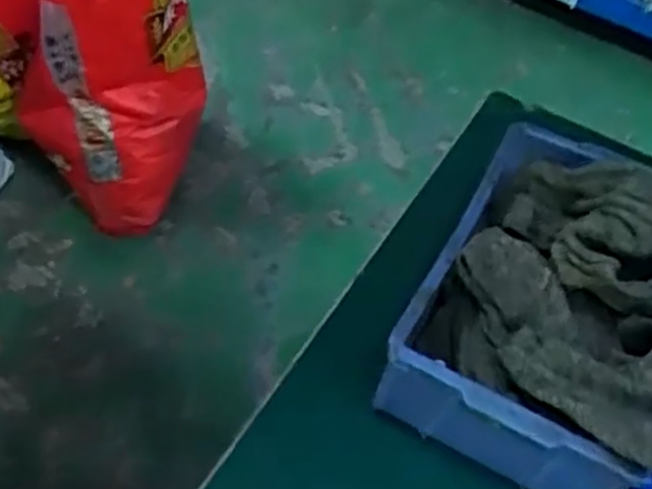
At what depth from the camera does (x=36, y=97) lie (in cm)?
117.4

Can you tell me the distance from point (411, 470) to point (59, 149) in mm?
1068

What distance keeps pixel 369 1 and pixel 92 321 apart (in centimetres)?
92.2

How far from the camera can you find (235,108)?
147.6 centimetres

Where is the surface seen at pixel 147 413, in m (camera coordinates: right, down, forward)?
(-0.254, 0.242, 1.070)

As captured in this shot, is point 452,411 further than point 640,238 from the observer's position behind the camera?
No

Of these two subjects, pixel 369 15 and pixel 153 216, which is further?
pixel 369 15

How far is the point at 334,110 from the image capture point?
1512 millimetres

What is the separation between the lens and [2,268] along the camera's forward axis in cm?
120.6

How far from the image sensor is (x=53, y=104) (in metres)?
1.171

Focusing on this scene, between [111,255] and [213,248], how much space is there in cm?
16.9

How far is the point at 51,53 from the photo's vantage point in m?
1.092

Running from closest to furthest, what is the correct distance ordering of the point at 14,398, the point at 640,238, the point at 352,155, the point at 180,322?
1. the point at 640,238
2. the point at 14,398
3. the point at 180,322
4. the point at 352,155

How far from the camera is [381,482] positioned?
29.9cm

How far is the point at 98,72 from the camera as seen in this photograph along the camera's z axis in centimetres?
111.3

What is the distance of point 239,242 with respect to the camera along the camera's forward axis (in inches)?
50.07

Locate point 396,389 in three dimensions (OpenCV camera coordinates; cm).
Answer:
(2.6, 5.5, 29.0)

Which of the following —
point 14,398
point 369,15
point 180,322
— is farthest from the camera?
point 369,15

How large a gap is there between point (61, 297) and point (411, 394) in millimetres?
1009

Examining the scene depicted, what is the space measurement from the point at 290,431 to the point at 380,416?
0.037m

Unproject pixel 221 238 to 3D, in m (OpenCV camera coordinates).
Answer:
(-0.176, -0.010, 1.276)

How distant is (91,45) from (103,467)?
586 mm

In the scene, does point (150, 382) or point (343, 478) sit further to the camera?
point (150, 382)
